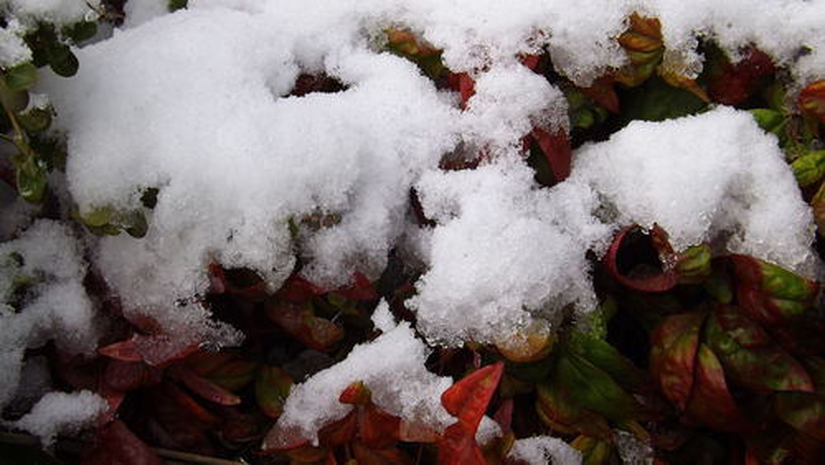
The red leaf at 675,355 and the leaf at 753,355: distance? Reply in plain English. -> Best guess: 28 mm.
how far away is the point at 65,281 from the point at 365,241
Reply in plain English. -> About 116 mm, straight-line.
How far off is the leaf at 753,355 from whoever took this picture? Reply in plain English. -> 436 mm, roughly.
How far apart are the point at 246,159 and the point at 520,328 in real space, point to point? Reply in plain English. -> Somewhere around 120 mm.
